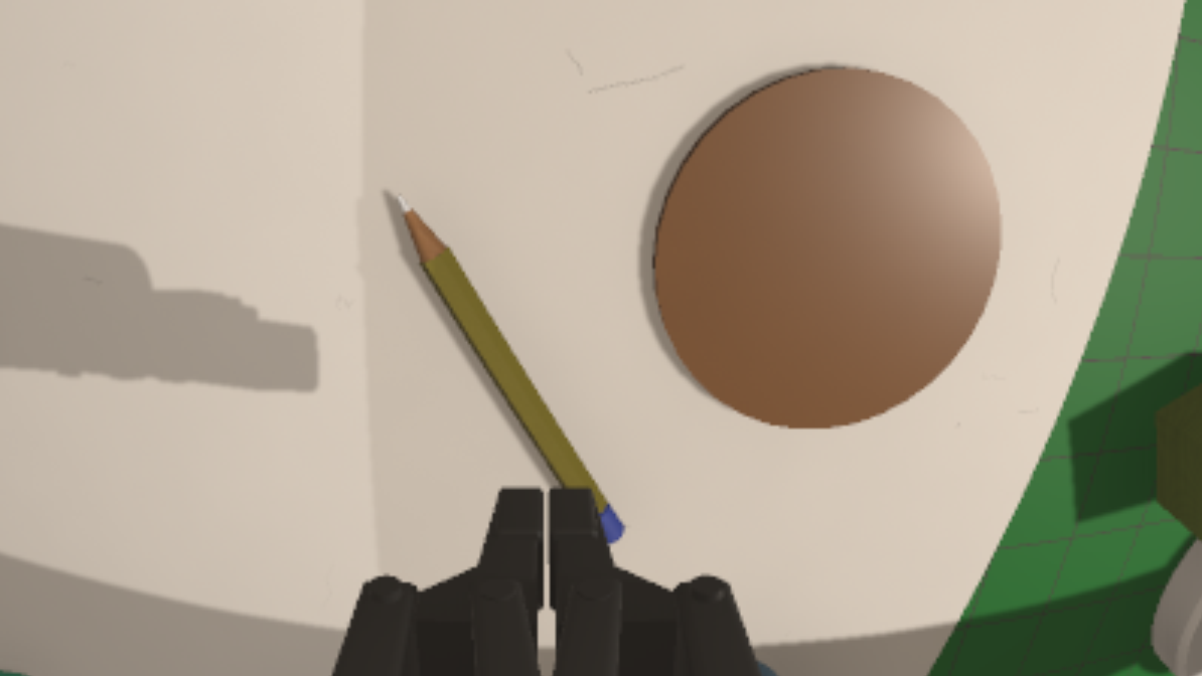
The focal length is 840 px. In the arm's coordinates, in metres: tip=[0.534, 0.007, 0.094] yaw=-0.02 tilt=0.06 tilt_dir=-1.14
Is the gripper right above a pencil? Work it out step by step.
Pencil: at (502, 366)
Where the gripper would land: (538, 374)
Error right in the image ≈ -0.008 m
Error up in the image ≈ 0.005 m
Image right, in the arm's axes = (cos(yaw), sin(yaw)) = (cos(-0.02), sin(-0.02)) = (1.000, -0.020)
Image up, in the arm's axes = (-sin(yaw), cos(yaw)) = (0.020, 1.000)
Move = error right × image right + error up × image up = -0.008 × (1.000, -0.020) + 0.005 × (0.020, 1.000) = (-0.008, 0.005) m
Target = tip + move = (0.534, 0.007) + (-0.008, 0.005) = (0.526, 0.012) m
Distance to move = √((-0.008)² + 0.005²) = 0.009 m
Lined up (within 0.02 m)? 0.009 < 0.02, so yes
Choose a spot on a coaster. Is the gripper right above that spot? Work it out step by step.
Coaster: at (825, 248)
Where the gripper would land: (538, 374)
Error right in the image ≈ 0.068 m
Error up in the image ≈ 0.031 m
Image right, in the arm's axes = (cos(yaw), sin(yaw)) = (cos(-0.02), sin(-0.02)) = (1.000, -0.020)
Image up, in the arm's axes = (-sin(yaw), cos(yaw)) = (0.020, 1.000)
Move = error right × image right + error up × image up = 0.068 × (1.000, -0.020) + 0.031 × (0.020, 1.000) = (0.069, 0.030) m
Target = tip + move = (0.534, 0.007) + (0.069, 0.030) = (0.603, 0.037) m
Distance to move = √(0.069² + 0.030²) = 0.075 m
Lined up (within 0.02 m)? 0.075 ≥ 0.02, so no
